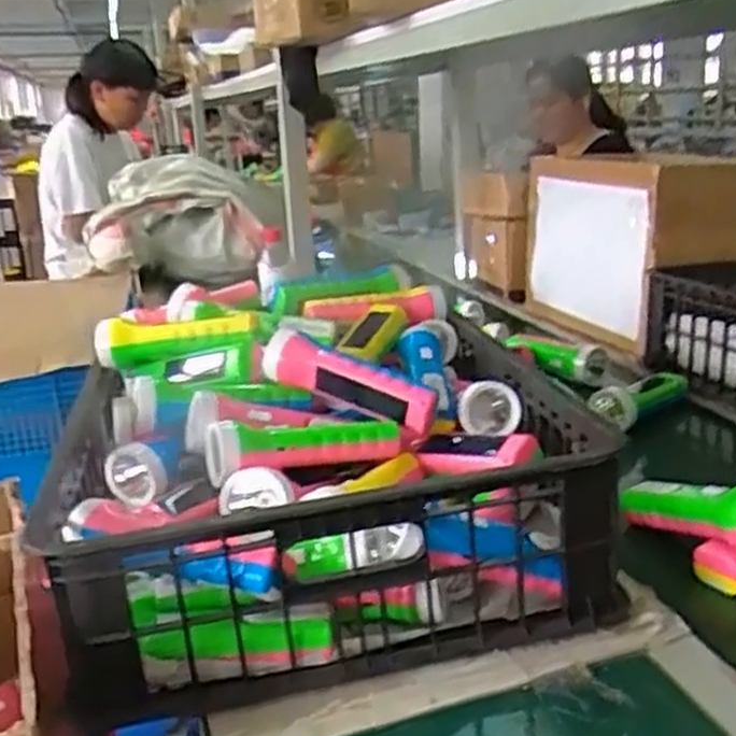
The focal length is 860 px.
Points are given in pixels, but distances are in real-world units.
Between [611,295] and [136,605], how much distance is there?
37.82 inches

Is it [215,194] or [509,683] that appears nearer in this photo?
[509,683]

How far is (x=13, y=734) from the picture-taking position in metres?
0.443

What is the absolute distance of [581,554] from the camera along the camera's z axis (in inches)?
23.41

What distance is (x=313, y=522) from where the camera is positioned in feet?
1.780

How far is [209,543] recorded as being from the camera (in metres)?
0.543

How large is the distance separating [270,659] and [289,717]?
4.2cm

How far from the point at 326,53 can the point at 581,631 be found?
1007 mm

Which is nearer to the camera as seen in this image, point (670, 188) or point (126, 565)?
point (126, 565)

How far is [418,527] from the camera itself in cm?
57.0

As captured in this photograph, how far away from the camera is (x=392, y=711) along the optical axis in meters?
0.554

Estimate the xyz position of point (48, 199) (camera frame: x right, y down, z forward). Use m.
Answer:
(-0.887, -0.469, 2.414)

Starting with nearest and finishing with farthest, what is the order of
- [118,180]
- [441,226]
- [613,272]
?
1. [613,272]
2. [118,180]
3. [441,226]

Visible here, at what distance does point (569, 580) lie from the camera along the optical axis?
1.983 ft

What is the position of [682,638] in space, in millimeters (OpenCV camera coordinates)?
(218, 187, 596)

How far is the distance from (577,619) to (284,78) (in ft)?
3.762

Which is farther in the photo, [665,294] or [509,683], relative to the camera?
[665,294]

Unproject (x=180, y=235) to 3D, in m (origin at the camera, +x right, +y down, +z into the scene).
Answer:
(-0.411, -0.291, 1.895)

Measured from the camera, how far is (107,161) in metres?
2.326

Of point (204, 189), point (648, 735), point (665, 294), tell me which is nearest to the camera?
point (648, 735)

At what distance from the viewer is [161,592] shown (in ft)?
2.016

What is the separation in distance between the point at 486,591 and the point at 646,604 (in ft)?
0.381

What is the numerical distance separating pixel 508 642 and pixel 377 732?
0.381 feet
